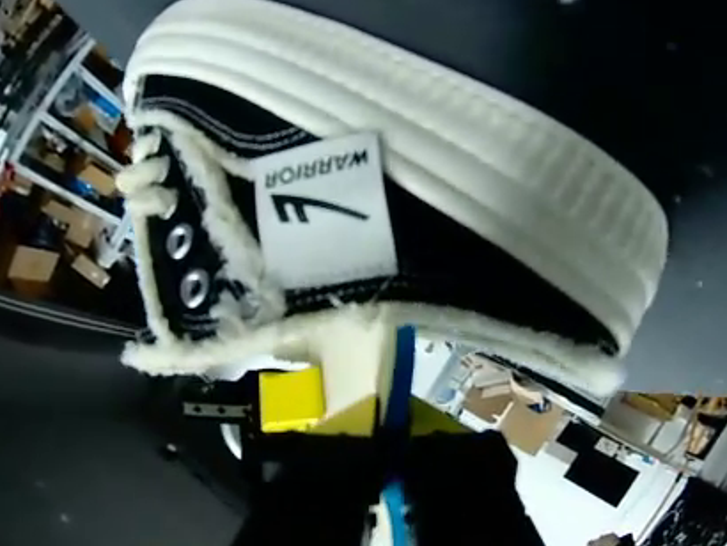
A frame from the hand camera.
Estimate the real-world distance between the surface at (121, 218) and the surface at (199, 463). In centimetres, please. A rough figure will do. 267 cm
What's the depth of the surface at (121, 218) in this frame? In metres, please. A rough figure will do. 2.84 m
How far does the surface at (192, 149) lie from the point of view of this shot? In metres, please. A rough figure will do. 0.11 m
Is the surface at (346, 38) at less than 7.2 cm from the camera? nope
